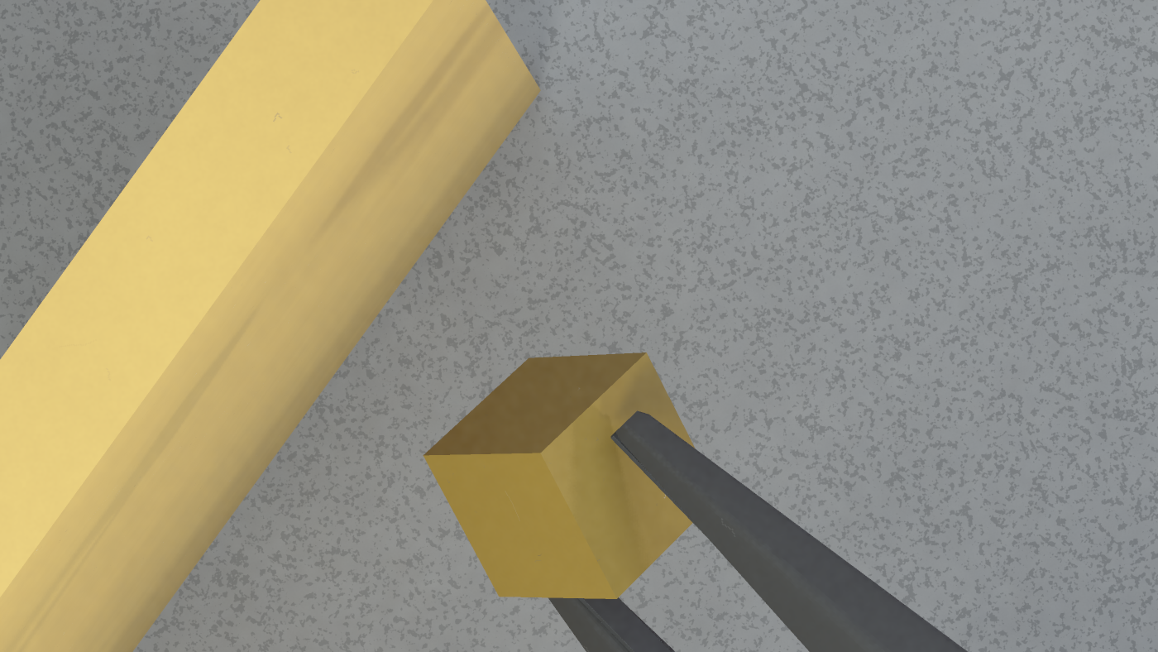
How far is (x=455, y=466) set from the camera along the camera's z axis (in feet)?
2.219

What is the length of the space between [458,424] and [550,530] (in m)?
0.028

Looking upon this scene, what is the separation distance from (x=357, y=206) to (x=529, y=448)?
0.470ft

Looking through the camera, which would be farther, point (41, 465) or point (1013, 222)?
point (1013, 222)

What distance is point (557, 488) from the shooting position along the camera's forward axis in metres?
0.661

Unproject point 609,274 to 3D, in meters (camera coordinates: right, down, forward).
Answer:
(0.013, -0.022, 1.666)

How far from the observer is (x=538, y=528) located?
672 mm

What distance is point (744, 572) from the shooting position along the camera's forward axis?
0.660m

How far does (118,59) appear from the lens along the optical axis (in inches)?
65.44

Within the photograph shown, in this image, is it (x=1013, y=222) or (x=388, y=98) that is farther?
(x=1013, y=222)

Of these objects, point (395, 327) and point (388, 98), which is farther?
point (395, 327)

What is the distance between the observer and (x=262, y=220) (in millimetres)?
571

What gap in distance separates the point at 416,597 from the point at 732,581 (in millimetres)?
133

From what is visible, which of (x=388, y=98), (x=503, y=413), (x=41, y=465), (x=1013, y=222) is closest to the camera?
(x=41, y=465)

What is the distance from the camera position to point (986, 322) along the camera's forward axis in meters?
1.666

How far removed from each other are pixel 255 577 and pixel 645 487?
101.0cm

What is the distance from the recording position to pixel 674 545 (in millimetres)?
1671

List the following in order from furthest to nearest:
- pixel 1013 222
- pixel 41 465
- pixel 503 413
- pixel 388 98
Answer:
pixel 1013 222 → pixel 503 413 → pixel 388 98 → pixel 41 465

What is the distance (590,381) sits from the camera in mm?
676

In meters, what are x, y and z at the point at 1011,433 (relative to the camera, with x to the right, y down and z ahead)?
(0.181, 0.045, 1.668)

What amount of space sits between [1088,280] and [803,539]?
1025 mm

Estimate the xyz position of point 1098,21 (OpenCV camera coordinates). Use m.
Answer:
(0.217, -0.127, 1.661)

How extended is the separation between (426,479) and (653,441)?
3.321ft
